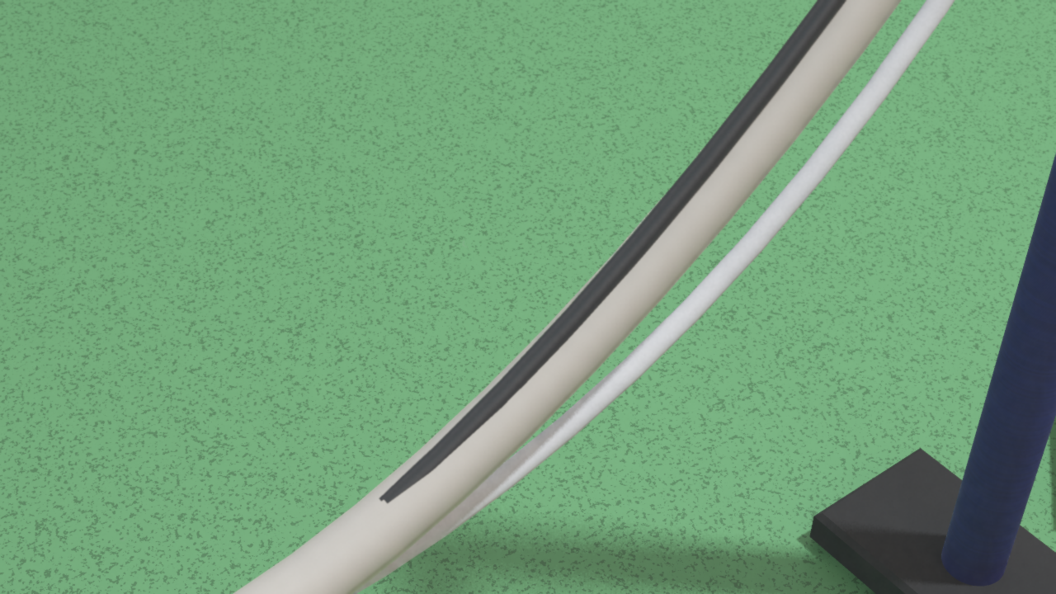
### Does the surface at (1048, 458) lie farther from the camera than the surface at (841, 151)?
Yep.

### Let me check the distance from the surface at (1048, 458) to the surface at (490, 451). Measure in m.
0.353 m.

### Need depth of the surface at (490, 451) from the camera. Measure in m.
0.324 m.

### So how far away from us is the surface at (221, 446) in this picture? Measure in m.
0.607 m.

### is the surface at (786, 103) behind the surface at (30, 330) depth-wise
Nope.

### what depth is the surface at (84, 313) at
Measure in m.
0.662 m.

### Distance, the surface at (84, 313) to the surface at (30, 330)? Measure in m.
0.022 m.

### If you measured straight from the surface at (786, 103) to the surface at (221, 446) with a ruler, what would you get? Measure in m.
0.340 m.

